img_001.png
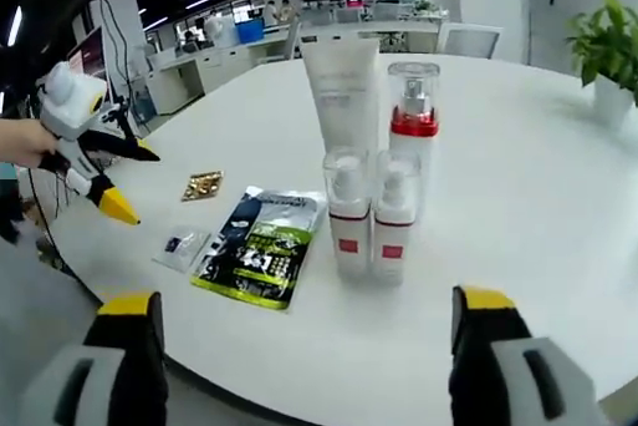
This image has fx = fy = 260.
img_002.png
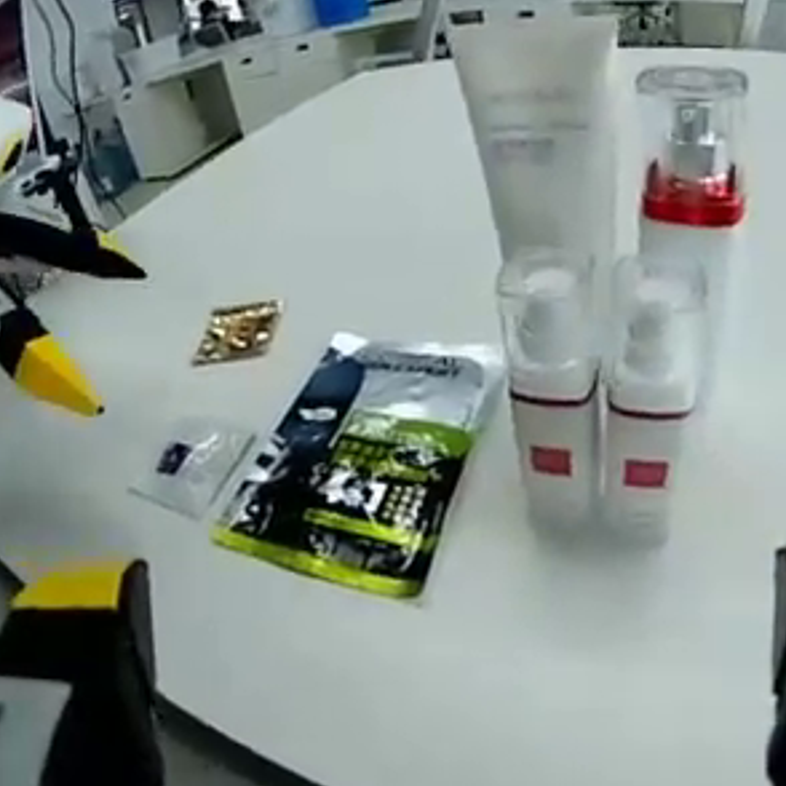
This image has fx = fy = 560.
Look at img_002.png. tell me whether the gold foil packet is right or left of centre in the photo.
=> left
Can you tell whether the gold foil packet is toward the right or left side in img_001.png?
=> left
